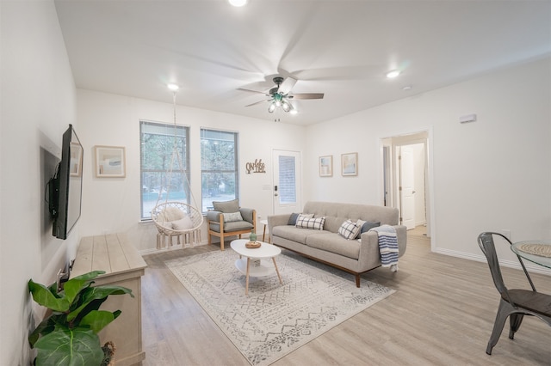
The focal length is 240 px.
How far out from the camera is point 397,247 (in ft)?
9.57

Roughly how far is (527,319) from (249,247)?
2.73 metres

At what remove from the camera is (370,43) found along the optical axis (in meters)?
2.66

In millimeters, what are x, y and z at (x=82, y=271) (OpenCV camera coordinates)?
(-1376, 628, 1734)

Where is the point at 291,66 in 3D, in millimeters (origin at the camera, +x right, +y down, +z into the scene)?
(205, -1503, 3139)

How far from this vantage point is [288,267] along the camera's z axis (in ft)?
11.4

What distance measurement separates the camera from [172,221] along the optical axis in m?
4.20

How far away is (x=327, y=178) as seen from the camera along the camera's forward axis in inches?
239

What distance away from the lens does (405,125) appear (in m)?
4.54

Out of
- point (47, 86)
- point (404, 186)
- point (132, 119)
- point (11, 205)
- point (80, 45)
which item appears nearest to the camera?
point (11, 205)

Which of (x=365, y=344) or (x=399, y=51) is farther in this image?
(x=399, y=51)

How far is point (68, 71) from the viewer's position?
2809mm

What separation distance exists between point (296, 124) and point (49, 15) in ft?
17.0

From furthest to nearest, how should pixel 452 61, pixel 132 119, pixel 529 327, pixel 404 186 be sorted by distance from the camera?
pixel 404 186 > pixel 132 119 > pixel 452 61 > pixel 529 327

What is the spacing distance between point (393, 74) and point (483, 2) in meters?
1.36

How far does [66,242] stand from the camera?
2.33m

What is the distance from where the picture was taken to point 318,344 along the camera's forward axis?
1875mm

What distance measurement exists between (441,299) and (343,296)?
0.99 m

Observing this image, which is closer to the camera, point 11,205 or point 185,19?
point 11,205

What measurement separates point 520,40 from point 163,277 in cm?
508

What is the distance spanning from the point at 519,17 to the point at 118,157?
5.35m

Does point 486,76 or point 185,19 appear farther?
point 486,76

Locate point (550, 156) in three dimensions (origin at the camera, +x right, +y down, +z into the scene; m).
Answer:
(3.47, -0.33, 3.08)
